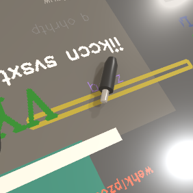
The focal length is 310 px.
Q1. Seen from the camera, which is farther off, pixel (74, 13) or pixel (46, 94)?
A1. pixel (74, 13)

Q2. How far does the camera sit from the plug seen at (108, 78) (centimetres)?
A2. 24.7cm

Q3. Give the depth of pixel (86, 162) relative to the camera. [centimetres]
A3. 22.5cm

